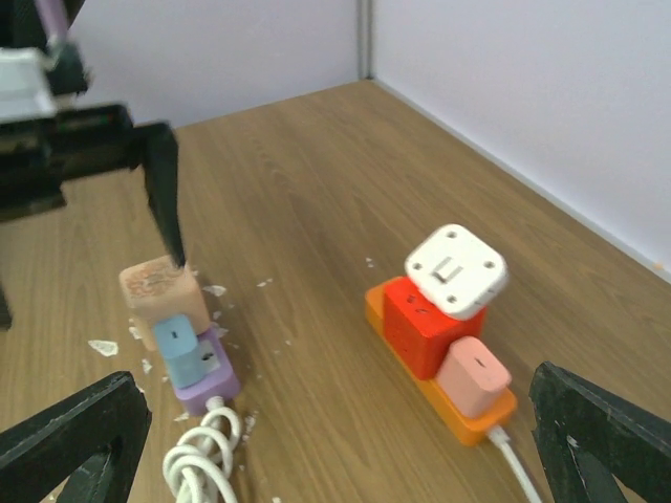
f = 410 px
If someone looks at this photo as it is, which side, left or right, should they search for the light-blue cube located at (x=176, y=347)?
left
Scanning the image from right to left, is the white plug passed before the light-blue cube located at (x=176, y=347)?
yes
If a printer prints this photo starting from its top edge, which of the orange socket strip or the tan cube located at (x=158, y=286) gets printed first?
the tan cube
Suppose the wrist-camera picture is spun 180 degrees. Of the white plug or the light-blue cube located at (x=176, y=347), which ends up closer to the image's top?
the light-blue cube
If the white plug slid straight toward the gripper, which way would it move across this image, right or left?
left
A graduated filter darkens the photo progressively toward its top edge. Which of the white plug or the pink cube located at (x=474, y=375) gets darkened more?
the white plug
